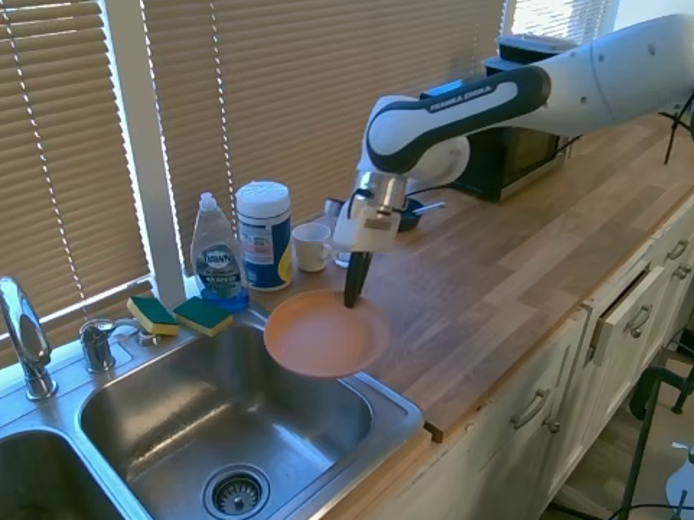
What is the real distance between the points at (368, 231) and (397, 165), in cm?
15.3
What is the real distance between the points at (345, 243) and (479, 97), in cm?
28.5
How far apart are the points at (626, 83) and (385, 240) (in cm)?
45.1
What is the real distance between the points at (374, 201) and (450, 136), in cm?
19.5
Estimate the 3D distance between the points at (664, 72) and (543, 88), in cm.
12.7
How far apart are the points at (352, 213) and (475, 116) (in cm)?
23.5
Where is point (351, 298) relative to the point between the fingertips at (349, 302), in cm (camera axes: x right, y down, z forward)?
0.2, -0.8, -1.0
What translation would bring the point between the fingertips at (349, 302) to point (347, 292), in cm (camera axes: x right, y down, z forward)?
-0.5, -1.8, -0.8
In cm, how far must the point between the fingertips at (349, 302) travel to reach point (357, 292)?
2.7
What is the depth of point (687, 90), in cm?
66.8
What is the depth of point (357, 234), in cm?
89.0
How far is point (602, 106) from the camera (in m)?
0.700
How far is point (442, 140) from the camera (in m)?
0.778
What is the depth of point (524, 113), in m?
0.722
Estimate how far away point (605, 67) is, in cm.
68.3
